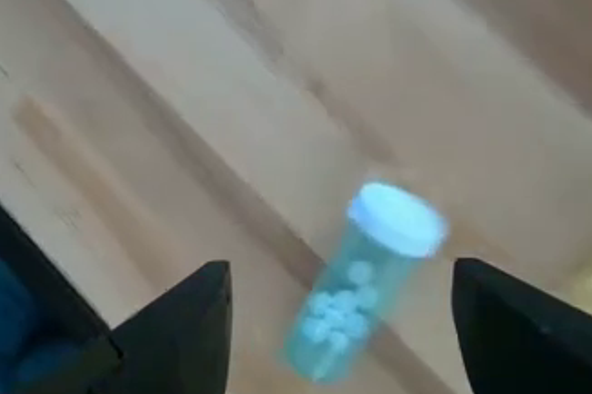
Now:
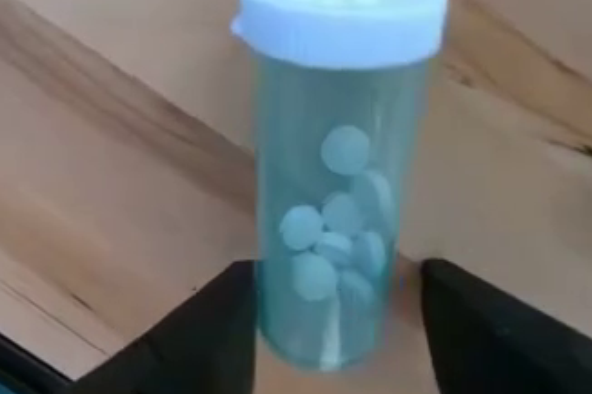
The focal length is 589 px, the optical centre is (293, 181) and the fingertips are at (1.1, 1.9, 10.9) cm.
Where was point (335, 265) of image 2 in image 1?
[330, 327]
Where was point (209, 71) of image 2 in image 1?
[325, 226]
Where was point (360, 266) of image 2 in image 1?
[345, 331]
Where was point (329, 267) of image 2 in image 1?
[327, 327]
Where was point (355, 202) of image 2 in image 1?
[354, 297]
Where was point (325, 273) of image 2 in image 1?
[324, 329]
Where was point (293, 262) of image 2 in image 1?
[308, 320]
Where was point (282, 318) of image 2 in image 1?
[302, 353]
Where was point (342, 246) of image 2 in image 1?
[337, 317]
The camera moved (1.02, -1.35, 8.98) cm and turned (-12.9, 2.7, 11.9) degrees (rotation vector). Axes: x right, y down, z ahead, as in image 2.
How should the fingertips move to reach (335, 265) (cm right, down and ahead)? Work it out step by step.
In image 1: (330, 327)
Lens distortion: small
With the camera's turn undone = (330, 327) rotated by (12.9, -2.7, -11.9) degrees = (317, 185)
Shift in y = 185 - 265 = -80 px
Pixels from centre = 185 - 181 = 4 px
Depth = (focal length · move down - pixels from centre · move ahead) / shift = (589 · (-1.35) - 4 · 8.98) / (-80) = (-795.15 - 35.92) / (-80) = -831.07 / (-80) = 10.4 cm
Right of the camera = (x - centre x) · depth / focal length = (335 - 293) · 10.4 / 589 = 0.7 cm
Down from the camera = (y - centre y) · depth / focal length = (265 - 181) · 10.4 / 589 = 1.5 cm
From the fingertips = (right, down, depth) - fingertips = (0.7, 1.5, 10.4) - (1.1, 1.9, 10.9) = (-0.4, -0.4, -0.5) cm
Would closing now pinch that exact spot? yes
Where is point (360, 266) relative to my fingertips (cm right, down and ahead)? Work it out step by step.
In image 1: (345, 331)
Lens distortion: small
With the camera's turn undone = (345, 331) rotated by (12.9, -2.7, -11.9) degrees = (331, 185)
Shift in y = 185 - 266 = -81 px
Pixels from centre = 185 - 181 = 4 px
Depth = (focal length · move down - pixels from centre · move ahead) / shift = (589 · (-1.35) - 4 · 8.98) / (-81) = (-795.15 - 35.92) / (-81) = -831.07 / (-81) = 10.3 cm
Right of the camera = (x - centre x) · depth / focal length = (360 - 293) · 10.3 / 589 = 1.2 cm
Down from the camera = (y - centre y) · depth / focal length = (266 - 181) · 10.3 / 589 = 1.5 cm
From the fingertips = (right, down, depth) - fingertips = (1.2, 1.5, 10.3) - (1.1, 1.9, 10.9) = (0.1, -0.4, -0.6) cm
Would closing now pinch that exact spot? yes
